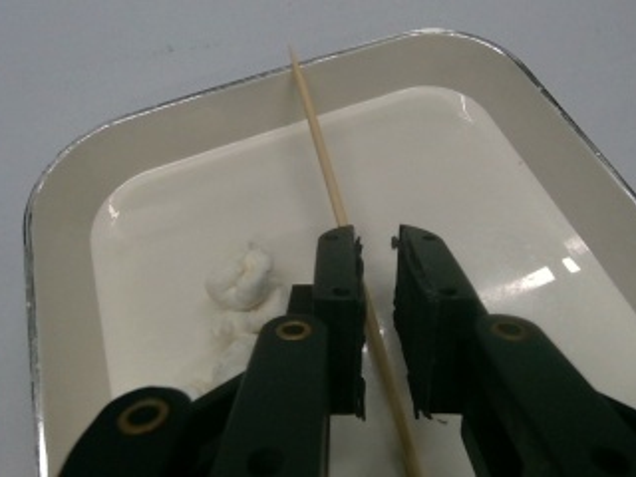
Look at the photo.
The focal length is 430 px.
Would you say the spot at 289,38 lies more than 0.07m from where the camera is? Yes.
distance the spot at 358,158 and the spot at 241,144
Give it in metres. 0.039m.
Need depth of the spot at 358,158 from the camera. Give it in metres. 0.139m.
I'm trying to figure out if the spot at 78,185 or the spot at 569,34 is closer to the camera. Which? The spot at 78,185.
What distance separates the spot at 507,183 from the camera? Give it in metres. 0.131m.
Depth to the spot at 22,273, please. Give it in metres. 0.130m.
